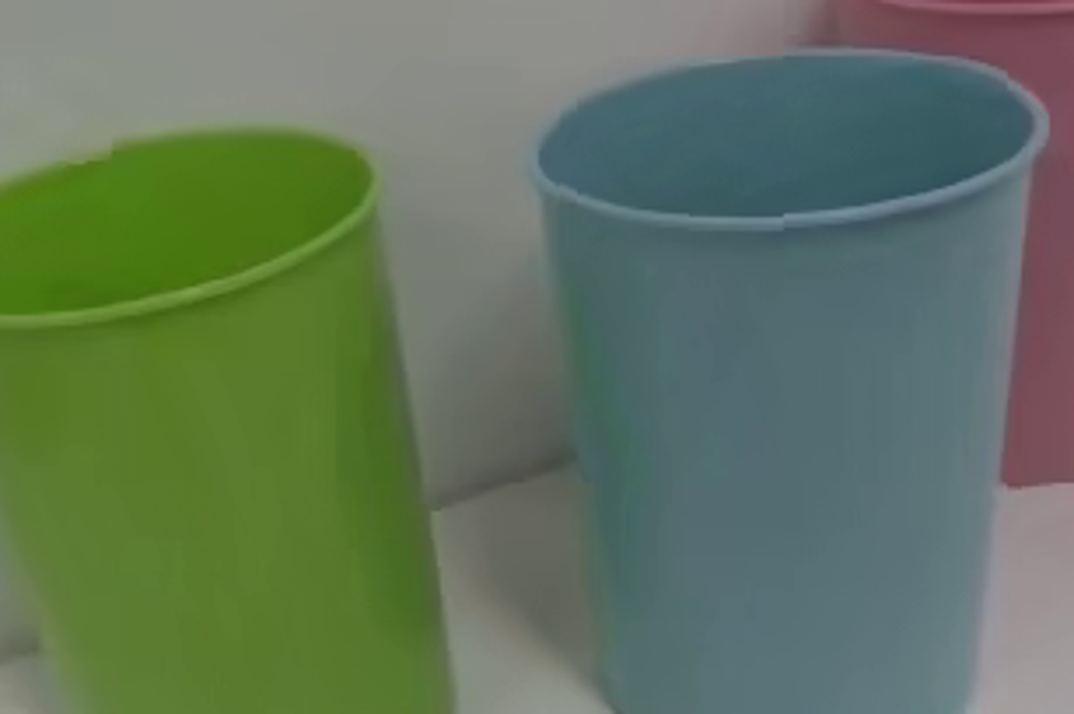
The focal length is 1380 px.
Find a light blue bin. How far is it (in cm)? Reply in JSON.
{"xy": [788, 421], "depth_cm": 42.2}
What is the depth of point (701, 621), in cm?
48.0
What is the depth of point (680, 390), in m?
0.43
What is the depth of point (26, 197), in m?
0.52
